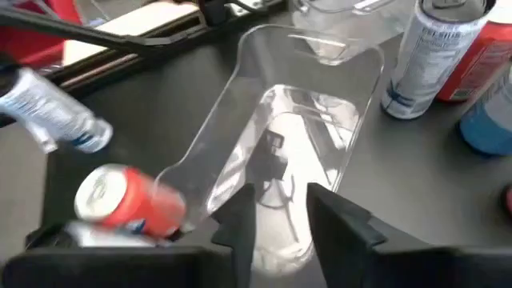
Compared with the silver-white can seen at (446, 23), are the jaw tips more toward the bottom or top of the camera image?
The jaw tips are nearer the bottom of the camera image than the silver-white can seen at (446, 23).
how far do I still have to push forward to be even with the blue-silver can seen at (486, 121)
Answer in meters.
0.166m forward.
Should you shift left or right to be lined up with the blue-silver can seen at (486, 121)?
Right.
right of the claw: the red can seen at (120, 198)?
nope
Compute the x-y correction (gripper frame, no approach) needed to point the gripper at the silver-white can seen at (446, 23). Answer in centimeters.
The sideways and vertical offset from the gripper's axis to the silver-white can seen at (446, 23) is 14.3cm right and 7.5cm up.
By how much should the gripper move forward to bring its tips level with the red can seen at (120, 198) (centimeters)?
11.9cm or so.
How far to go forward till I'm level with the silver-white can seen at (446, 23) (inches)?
About 5.3in along the axis.
